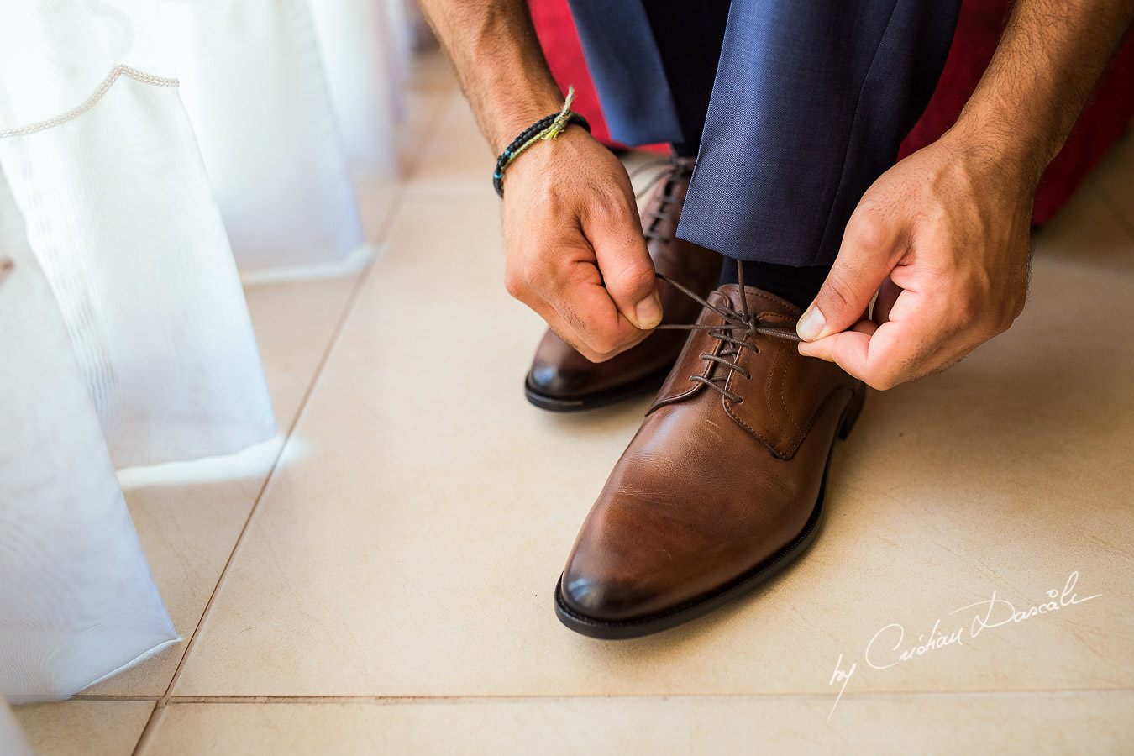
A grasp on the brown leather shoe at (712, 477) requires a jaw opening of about 11.7 cm.
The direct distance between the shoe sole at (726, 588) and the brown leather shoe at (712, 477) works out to 6.4 cm.
